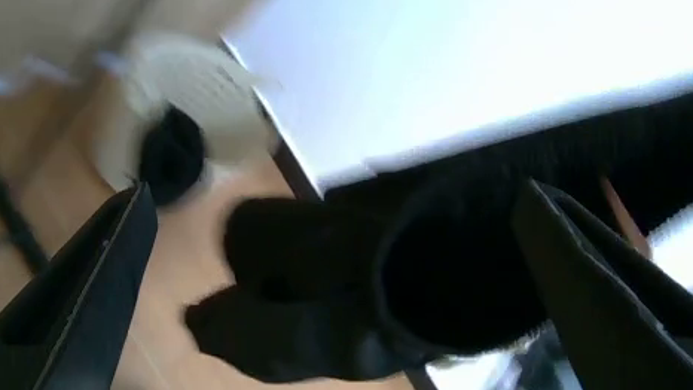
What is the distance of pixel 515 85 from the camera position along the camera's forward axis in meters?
1.410

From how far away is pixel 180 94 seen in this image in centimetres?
133.0

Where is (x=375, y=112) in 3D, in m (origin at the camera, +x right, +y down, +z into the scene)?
(0.091, -0.270, 1.610)

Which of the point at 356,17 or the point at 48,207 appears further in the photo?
the point at 356,17

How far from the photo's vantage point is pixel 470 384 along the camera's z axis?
66.59 inches

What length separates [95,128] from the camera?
4.258ft

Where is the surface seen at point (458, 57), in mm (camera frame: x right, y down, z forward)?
(320, -396, 1442)

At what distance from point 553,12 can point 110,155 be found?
3.940ft

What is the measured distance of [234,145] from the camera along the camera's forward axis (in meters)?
1.310

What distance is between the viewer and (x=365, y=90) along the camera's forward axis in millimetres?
1597

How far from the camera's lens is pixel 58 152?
1182mm

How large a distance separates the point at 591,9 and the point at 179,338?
52.47 inches

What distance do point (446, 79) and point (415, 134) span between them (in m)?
0.195

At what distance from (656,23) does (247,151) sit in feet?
3.438

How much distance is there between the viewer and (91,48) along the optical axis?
1.196m

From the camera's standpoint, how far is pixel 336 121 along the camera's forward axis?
5.512 ft

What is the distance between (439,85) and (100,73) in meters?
0.986

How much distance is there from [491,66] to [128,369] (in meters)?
1.243

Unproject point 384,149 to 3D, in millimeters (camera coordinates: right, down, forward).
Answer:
(123, -151, 1637)

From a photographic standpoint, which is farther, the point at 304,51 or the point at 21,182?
the point at 304,51
